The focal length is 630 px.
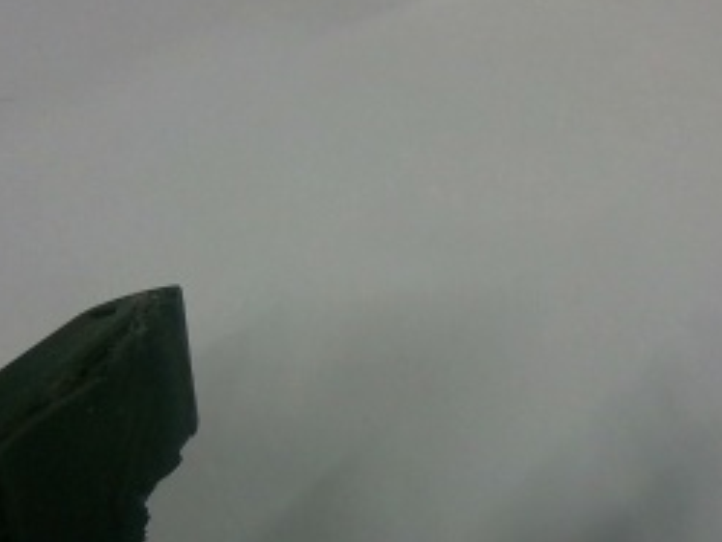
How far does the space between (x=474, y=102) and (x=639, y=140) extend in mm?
51

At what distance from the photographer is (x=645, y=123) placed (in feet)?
0.61

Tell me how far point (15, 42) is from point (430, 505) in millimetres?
179

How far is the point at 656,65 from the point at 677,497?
149 millimetres

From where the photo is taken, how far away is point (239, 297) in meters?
0.15

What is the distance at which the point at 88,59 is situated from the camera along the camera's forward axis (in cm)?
19.7

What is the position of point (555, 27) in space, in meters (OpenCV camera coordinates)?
(0.068, -0.085, 0.215)

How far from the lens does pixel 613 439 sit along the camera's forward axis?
0.12 m

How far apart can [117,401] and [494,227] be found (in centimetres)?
10.8

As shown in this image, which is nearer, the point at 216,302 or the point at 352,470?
the point at 352,470

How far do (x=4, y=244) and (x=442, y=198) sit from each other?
0.10 metres

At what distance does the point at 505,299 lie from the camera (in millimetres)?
146

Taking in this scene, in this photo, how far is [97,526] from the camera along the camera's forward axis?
0.233ft

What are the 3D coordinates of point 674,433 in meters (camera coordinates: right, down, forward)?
(0.067, 0.035, 0.126)

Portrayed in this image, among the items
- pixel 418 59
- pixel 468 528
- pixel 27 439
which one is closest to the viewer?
pixel 27 439

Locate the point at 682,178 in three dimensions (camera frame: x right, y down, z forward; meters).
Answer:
(0.093, -0.027, 0.172)

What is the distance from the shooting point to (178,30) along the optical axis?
207 millimetres

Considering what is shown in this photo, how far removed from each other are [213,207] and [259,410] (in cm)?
5.7

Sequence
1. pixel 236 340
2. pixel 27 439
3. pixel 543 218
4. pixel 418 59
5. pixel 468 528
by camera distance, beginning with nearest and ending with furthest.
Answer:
pixel 27 439 → pixel 468 528 → pixel 236 340 → pixel 543 218 → pixel 418 59

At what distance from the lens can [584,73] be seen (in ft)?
0.66

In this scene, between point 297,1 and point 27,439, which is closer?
point 27,439

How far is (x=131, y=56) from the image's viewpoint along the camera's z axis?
19.8 cm

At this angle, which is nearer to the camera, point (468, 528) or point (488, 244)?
point (468, 528)
